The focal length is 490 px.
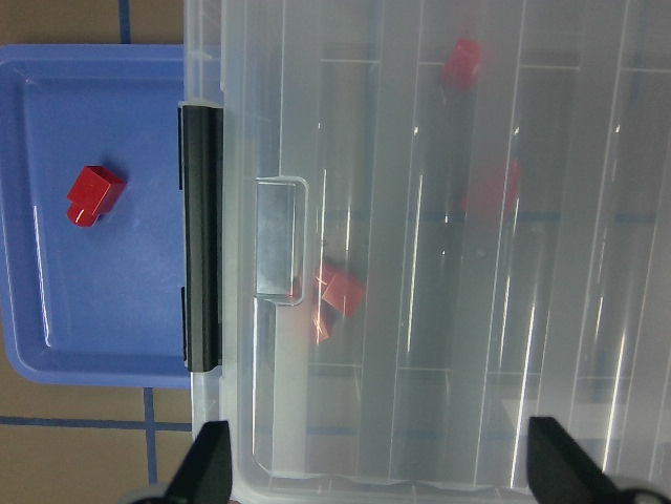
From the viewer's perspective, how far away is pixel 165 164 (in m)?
0.478

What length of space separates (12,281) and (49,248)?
4.7 cm

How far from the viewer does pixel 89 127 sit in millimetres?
474

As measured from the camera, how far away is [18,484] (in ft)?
1.808

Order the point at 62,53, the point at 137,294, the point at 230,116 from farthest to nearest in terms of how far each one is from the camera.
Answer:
the point at 137,294 → the point at 62,53 → the point at 230,116

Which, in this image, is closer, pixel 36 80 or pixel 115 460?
pixel 36 80

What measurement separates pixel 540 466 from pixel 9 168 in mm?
522

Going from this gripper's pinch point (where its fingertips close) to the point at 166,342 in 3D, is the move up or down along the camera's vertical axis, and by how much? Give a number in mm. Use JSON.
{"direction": "down", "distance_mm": 36}

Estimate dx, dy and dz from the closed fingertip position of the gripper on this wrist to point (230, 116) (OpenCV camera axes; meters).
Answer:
(-0.080, -0.143, 0.143)

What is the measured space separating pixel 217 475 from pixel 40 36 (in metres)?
0.494

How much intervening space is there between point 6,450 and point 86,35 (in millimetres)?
457

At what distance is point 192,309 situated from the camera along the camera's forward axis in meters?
0.312

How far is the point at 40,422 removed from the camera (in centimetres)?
53.5

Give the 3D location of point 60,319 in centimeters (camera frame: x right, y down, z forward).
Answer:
(-29.2, 6.9, 51.0)

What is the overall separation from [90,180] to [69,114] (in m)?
0.077

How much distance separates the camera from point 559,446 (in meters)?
0.125

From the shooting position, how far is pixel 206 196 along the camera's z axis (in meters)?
0.304

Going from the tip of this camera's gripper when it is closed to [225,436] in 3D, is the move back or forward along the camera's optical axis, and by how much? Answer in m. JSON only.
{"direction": "back", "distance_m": 0.020}

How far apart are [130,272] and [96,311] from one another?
0.057 metres

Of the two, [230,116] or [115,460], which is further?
[115,460]

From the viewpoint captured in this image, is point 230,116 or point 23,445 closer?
point 230,116

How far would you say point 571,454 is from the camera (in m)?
0.121

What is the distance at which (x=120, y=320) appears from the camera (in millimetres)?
508

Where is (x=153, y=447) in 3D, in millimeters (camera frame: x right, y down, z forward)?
(-204, 213, 536)

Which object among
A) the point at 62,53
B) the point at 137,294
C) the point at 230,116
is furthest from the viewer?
the point at 137,294

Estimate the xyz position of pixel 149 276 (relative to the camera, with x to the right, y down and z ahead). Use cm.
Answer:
(-19.4, 2.3, 49.9)

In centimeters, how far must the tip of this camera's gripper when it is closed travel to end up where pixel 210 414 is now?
19.6
